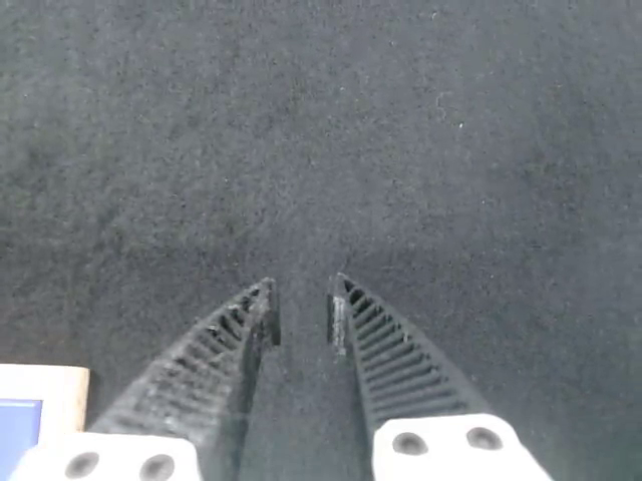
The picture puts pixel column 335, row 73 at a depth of 6.9 inches.
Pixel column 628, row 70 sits 7.2 inches from the camera.
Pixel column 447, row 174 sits 6.8 inches from the camera.
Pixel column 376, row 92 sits 6.9 inches from the camera.
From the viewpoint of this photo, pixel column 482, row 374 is 6.3 inches away.
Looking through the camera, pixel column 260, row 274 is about 6.4 inches away.
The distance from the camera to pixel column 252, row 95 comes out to 6.8 inches.
